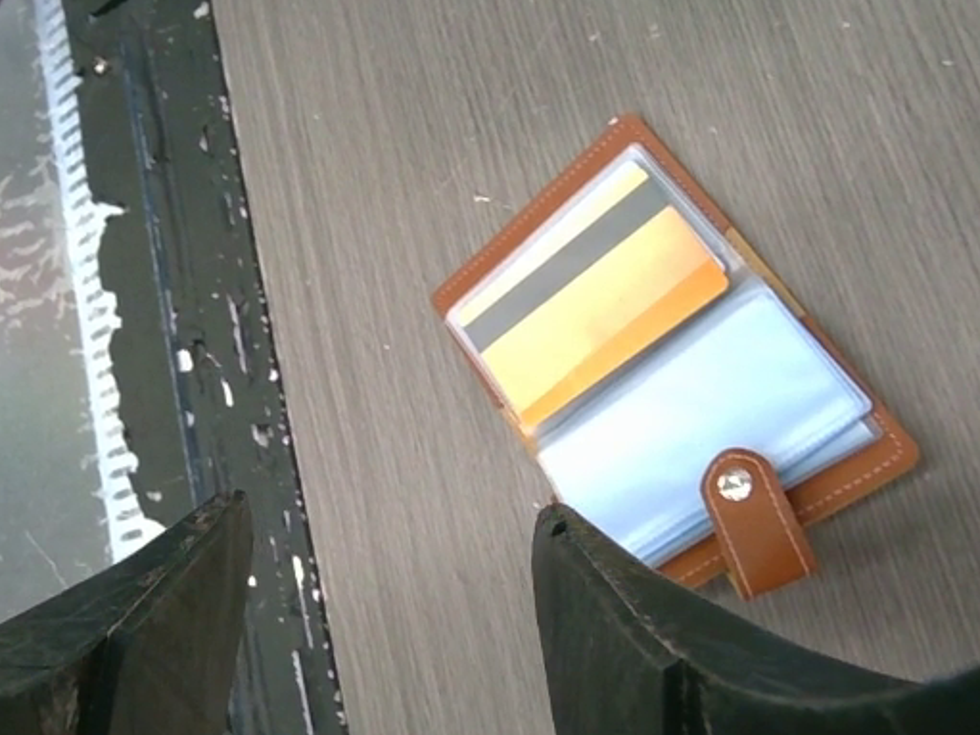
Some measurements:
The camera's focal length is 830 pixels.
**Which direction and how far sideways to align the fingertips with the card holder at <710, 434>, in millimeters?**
right 98

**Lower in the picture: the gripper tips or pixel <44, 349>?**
the gripper tips

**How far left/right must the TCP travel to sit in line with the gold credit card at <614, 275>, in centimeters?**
right 7.6

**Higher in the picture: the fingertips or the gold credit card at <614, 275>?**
the gold credit card at <614, 275>

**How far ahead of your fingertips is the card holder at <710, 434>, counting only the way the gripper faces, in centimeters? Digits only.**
7.9

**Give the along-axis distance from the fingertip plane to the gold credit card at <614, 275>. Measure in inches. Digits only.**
5.6

